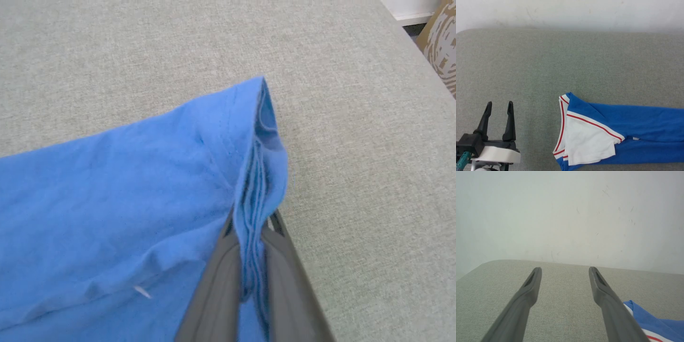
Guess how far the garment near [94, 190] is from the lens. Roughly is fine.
It's about 0.15 m away.

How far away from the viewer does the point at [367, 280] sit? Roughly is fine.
0.13 m.

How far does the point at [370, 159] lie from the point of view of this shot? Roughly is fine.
It's about 0.15 m away.

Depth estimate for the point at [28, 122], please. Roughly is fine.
Estimated at 0.17 m.

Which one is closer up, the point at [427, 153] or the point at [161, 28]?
The closer one is the point at [427, 153].

